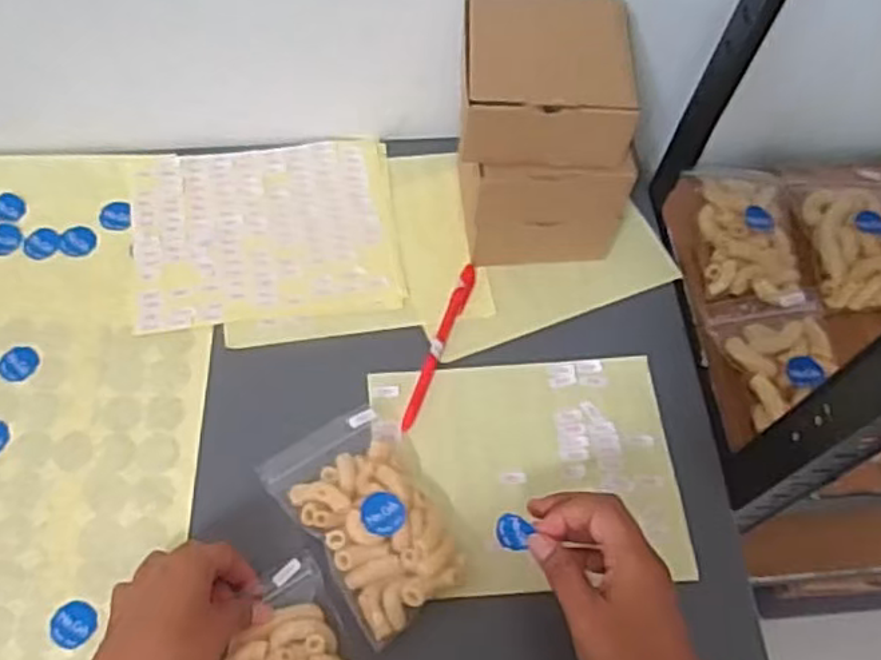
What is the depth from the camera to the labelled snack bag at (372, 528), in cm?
54.8
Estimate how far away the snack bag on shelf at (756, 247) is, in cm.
67.0
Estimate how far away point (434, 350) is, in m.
0.615
